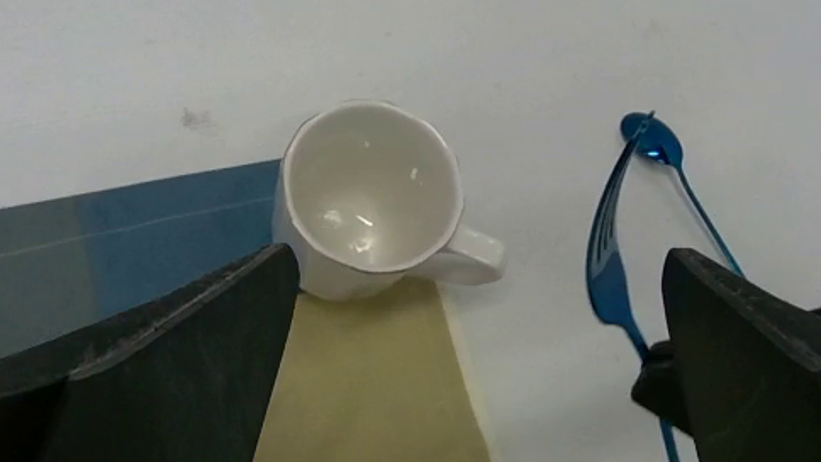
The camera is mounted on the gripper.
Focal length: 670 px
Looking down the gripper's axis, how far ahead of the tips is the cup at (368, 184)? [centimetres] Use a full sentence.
The along-axis distance from the fingertips to the cup at (368, 184) works out to 14.7 centimetres.
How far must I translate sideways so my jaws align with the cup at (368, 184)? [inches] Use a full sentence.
The left/right displacement of the cup at (368, 184) relative to the tool tip is 2.7 inches to the left.
